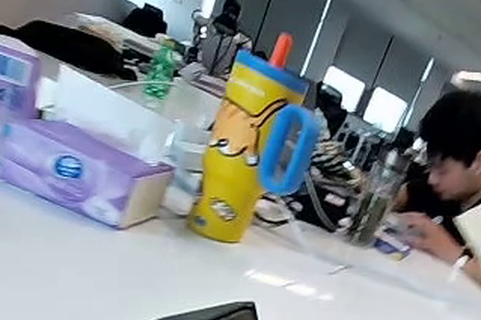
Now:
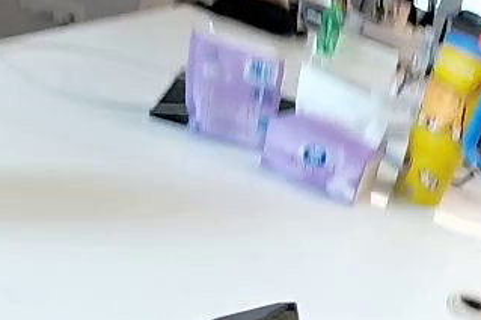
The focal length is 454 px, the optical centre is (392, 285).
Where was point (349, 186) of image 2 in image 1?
[112, 207]
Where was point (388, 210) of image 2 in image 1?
[172, 243]
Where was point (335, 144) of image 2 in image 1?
[95, 156]
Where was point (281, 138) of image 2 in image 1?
[26, 145]
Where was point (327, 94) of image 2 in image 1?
[93, 100]
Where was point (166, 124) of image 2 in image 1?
out of view
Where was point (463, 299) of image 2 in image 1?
out of view
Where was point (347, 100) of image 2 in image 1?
[118, 113]
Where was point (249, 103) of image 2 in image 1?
out of view
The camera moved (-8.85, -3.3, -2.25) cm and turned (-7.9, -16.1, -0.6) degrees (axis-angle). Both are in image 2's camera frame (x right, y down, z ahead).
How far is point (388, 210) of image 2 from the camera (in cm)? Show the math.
In image 1: (172, 243)
Lens distortion: small
With the camera's turn undone = (172, 243) rotated by (7.9, 16.1, 0.6) degrees = (312, 183)
Shift in x = 312 - 388 = -76 px
Pixels from centre = 312 - 392 = -80 px
Depth = (focal length · move right - pixels from centre · move ahead) / shift = (454 · (-8.85) - (-80) · (-2.25)) / (-76) = (-4017.9 - 180) / (-76) = -4197.9 / (-76) = 55.2 cm
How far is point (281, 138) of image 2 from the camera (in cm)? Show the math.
In image 1: (26, 145)
Lens distortion: small
With the camera's turn undone = (26, 145) rotated by (7.9, 16.1, 0.6) degrees = (191, 99)
Shift in x = 191 - 281 = -90 px
Pixels from centre = 191 - 392 = -201 px
Depth = (focal length · move right - pixels from centre · move ahead) / shift = (454 · (-8.85) - (-201) · (-2.25)) / (-90) = (-4017.9 - 452.25) / (-90) = -4470.15 / (-90) = 49.7 cm
